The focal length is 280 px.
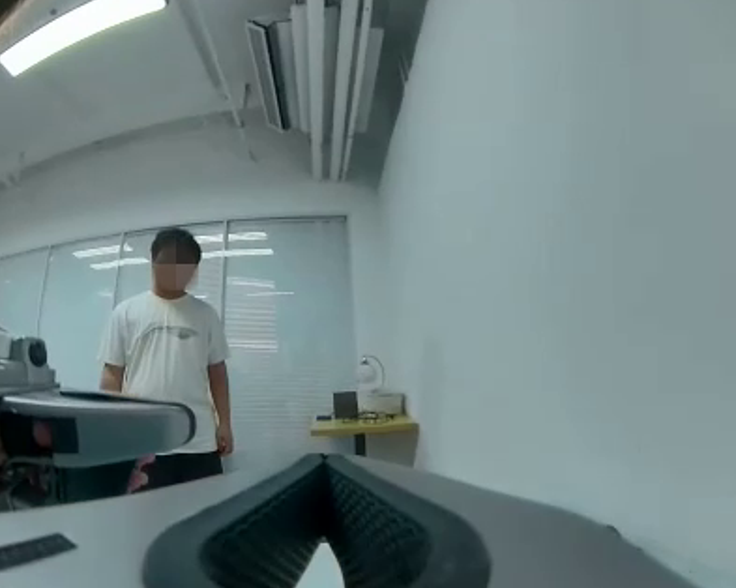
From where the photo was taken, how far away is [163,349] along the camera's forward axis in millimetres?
922

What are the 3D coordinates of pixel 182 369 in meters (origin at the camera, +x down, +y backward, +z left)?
(0.290, -0.932, 0.715)

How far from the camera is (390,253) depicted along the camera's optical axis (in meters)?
2.194

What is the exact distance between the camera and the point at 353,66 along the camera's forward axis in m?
1.495

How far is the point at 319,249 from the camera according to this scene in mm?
2361

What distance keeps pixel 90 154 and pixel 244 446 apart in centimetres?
369.0

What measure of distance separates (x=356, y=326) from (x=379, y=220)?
0.967 meters

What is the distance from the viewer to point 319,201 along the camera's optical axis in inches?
96.71

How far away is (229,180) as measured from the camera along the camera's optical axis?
2387 mm

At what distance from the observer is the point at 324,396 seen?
2.064 meters

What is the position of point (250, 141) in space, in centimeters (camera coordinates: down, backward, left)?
(-154.8, -250.6, 113.2)

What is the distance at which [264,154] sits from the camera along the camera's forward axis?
2498 millimetres

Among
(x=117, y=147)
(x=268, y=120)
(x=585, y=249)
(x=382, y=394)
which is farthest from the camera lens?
(x=117, y=147)

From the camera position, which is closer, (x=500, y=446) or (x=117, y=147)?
(x=500, y=446)

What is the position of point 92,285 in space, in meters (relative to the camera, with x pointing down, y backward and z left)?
(-0.130, -1.955, 2.579)

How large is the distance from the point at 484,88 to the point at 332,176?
187.4 centimetres

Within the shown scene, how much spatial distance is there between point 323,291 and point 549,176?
73.60 inches

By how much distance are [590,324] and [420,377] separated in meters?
1.099

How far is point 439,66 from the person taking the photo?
109.5 cm

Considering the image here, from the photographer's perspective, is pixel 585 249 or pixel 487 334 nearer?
pixel 585 249

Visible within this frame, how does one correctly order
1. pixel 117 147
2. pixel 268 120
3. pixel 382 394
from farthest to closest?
pixel 117 147 > pixel 268 120 > pixel 382 394

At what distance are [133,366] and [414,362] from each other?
4.591 feet
